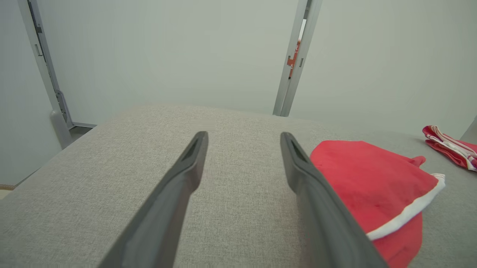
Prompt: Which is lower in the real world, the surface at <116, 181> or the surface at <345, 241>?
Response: The surface at <116, 181> is lower.

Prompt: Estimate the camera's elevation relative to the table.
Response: The camera is at 8.1 inches.

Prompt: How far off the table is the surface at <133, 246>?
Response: Its height is 5.8 inches.

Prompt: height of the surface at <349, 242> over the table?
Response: It's 6.1 inches up.

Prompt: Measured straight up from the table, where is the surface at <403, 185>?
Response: Its height is 2.6 inches.

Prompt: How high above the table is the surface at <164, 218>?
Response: It's 5.8 inches up.

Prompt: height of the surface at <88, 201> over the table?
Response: Its height is 0.0 inches.

